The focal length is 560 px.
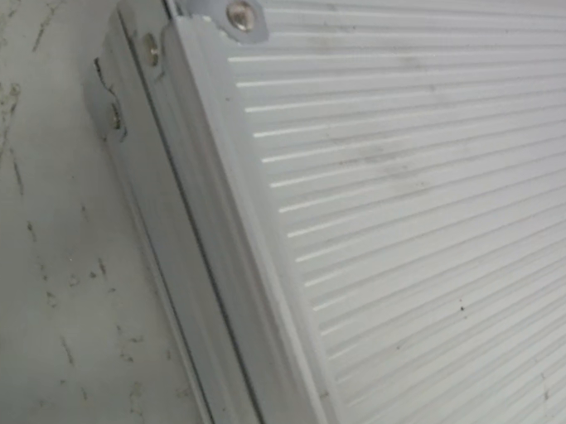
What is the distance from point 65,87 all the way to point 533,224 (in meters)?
0.13

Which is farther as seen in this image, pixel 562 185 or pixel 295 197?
pixel 562 185

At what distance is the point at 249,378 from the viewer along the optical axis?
0.13 m

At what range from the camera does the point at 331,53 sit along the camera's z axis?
0.466 ft

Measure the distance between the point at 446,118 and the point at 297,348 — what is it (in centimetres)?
7.3

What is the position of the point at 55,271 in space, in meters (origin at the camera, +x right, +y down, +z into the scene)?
(-0.052, 0.015, 0.162)

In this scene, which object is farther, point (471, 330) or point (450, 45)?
point (450, 45)

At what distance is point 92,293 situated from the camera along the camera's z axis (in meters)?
0.16

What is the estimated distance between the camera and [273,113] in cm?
13.3

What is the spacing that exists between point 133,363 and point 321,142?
7.5cm

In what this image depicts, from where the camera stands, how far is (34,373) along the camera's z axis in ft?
0.51

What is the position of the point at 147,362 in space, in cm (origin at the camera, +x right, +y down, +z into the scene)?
(-3.3, 3.8, 16.4)

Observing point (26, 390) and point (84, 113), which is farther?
point (84, 113)

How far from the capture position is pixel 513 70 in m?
0.17

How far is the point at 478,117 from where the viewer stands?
159mm

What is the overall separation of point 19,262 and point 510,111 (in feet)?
0.45

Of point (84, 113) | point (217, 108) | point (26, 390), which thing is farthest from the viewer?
point (84, 113)

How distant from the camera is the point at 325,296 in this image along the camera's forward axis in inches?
4.97

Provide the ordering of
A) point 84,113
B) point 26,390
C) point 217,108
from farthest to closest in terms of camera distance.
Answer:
point 84,113, point 26,390, point 217,108

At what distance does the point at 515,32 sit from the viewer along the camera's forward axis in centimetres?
17.8

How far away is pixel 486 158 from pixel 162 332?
0.10 m

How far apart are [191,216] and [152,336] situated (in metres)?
0.04

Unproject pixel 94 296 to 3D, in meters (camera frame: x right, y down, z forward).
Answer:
(-0.044, 0.021, 0.164)
